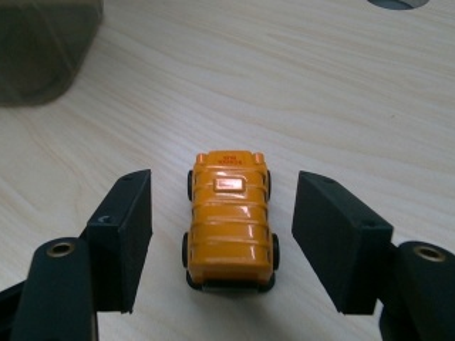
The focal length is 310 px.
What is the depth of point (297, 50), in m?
0.21
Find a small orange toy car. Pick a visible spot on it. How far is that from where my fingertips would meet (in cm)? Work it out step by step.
Where the fingertips would meet: pixel (217, 194), depth ≈ 11.2 cm
Small orange toy car: pixel (229, 253), depth ≈ 11.4 cm
Forward = object depth - fingertip depth = 11.4 - 11.2 = 0.2 cm
Right of the fingertips ≈ 0.5 cm
Down from the fingertips ≈ 2.2 cm
Total distance = √(forward² + right² + down²) = √(0.2² + 0.5² + 2.2²) = 2.3 cm
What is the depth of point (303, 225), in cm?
9.6
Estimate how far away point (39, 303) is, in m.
0.05
